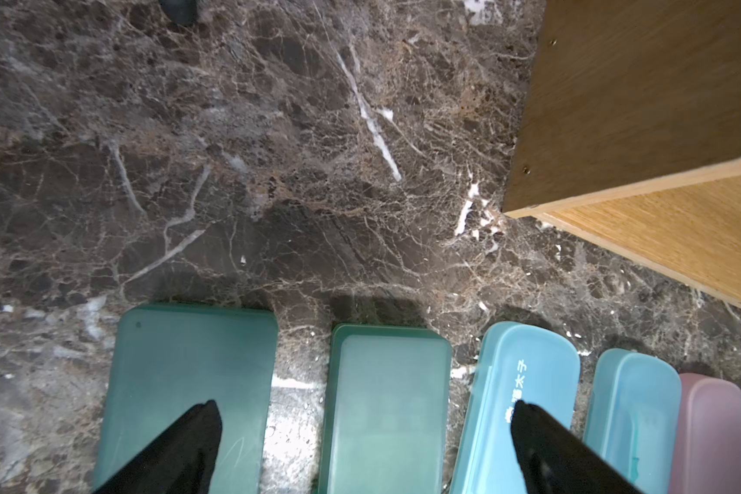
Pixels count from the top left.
[INFO] fingertips → the blue case @ 637,385: 24.1 centimeters
[INFO] fingertips → the pink pencil case @ 709,449: 37.4 centimeters
[INFO] fingertips → the green case @ 192,354: 9.2 centimeters
